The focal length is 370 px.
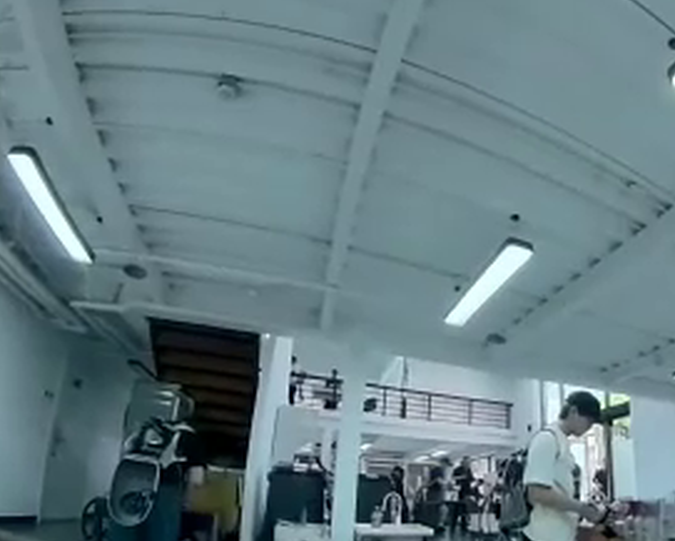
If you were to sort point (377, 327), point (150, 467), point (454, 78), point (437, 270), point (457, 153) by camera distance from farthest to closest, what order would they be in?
point (377, 327) → point (437, 270) → point (150, 467) → point (457, 153) → point (454, 78)

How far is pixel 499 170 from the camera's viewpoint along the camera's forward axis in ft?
7.142

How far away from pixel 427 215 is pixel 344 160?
66.8 centimetres

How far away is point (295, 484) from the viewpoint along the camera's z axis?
11.375 ft

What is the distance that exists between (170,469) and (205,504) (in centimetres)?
81.1

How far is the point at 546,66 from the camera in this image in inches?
62.47

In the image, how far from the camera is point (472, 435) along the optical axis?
165.55 inches

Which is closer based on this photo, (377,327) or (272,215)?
(272,215)

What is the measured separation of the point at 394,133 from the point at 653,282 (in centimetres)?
246.1

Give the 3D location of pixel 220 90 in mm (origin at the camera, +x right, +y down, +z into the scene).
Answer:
(-659, -964, 2174)

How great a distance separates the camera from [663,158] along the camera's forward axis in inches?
65.31

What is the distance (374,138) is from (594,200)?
1402mm

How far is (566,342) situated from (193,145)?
3.979 metres

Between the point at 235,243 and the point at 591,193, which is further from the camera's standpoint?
the point at 235,243

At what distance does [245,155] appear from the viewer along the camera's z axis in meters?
2.552

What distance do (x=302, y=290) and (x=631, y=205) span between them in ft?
9.713

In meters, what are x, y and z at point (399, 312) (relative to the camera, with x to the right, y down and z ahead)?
(0.628, 0.427, 3.957)

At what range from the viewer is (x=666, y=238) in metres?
1.890

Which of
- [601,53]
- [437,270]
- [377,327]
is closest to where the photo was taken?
[601,53]

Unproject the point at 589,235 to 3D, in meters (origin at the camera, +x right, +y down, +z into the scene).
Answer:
(1.727, -0.353, 2.349)

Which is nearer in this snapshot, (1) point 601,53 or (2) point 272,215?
(1) point 601,53

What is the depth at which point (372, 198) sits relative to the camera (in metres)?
2.659

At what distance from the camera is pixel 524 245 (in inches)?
86.03
